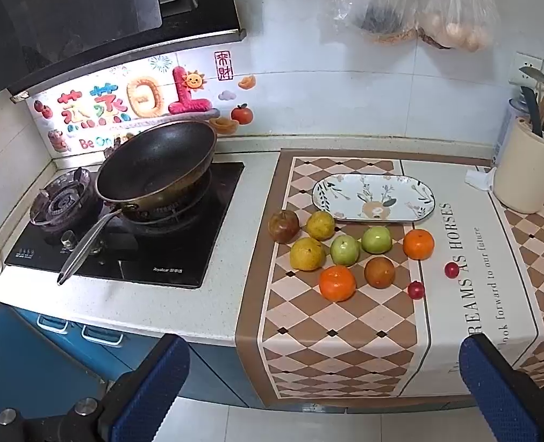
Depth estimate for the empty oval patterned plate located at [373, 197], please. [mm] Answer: approx. 731 mm
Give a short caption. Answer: Fruit and a pan on a kitchen counter
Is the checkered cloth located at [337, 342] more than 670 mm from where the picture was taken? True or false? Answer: false
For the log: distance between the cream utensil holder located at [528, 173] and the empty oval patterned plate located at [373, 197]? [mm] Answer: approx. 379 mm
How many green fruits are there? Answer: Two
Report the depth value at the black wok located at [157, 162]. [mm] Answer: approx. 824 mm
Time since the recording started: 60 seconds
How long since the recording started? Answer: 60 seconds
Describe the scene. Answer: A kitchen counter has a black stove with a dark pan on the left and a brown and white checkered cloth on the right. Assorted round fruits lie loose on the cloth in front of a patterned plate. Colorful stickers decorate the wall behind the stove, and blue cabinets are below.
